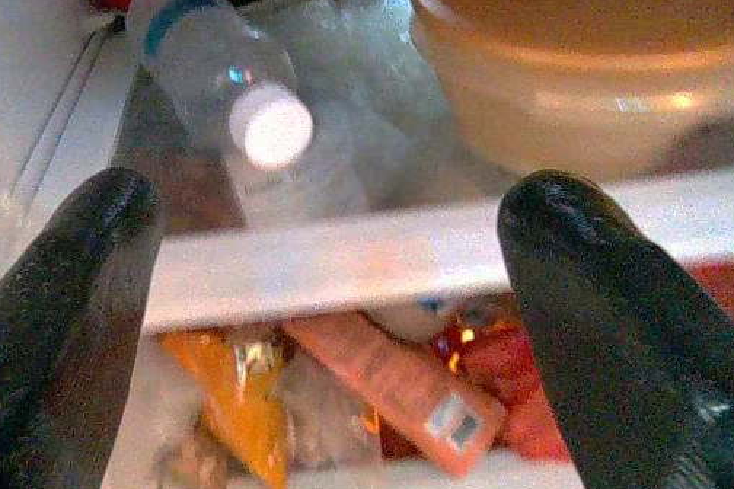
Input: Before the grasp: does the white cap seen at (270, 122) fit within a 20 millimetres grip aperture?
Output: no
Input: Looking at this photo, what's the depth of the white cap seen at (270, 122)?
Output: 243 millimetres
